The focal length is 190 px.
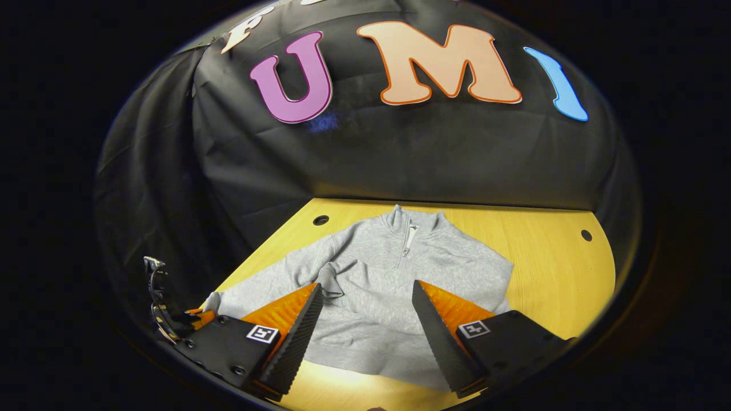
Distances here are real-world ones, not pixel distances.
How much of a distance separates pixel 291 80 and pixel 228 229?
29.34 inches

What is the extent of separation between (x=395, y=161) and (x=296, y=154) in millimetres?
324

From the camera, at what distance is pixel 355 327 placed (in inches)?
9.44

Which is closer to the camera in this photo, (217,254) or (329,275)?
(329,275)

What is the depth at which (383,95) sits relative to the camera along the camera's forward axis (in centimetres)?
36.9

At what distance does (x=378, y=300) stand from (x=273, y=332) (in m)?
0.26

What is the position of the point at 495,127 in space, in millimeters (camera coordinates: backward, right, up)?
(-326, 322, 235)

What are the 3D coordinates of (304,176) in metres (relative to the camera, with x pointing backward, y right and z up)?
(-0.617, -0.219, 0.136)

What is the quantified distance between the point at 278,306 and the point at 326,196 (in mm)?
608

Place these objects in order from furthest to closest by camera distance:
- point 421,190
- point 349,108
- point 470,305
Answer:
point 421,190, point 349,108, point 470,305

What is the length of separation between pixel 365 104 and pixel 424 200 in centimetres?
36.0

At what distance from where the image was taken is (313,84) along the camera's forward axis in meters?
0.36

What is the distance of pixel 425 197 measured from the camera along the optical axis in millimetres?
534

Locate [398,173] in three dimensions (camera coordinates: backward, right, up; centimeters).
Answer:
(-51.2, 9.4, 12.1)

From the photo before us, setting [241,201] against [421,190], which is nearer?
[421,190]

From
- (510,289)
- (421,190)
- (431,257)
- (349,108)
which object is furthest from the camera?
(421,190)

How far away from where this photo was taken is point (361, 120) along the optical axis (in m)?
0.43

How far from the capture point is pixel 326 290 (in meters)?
0.31

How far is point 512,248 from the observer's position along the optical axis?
0.32 m

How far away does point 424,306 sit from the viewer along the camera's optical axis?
11.3 centimetres

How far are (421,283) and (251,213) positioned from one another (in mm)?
755

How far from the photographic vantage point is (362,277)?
0.36 meters

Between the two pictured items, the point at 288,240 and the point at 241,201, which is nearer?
the point at 288,240
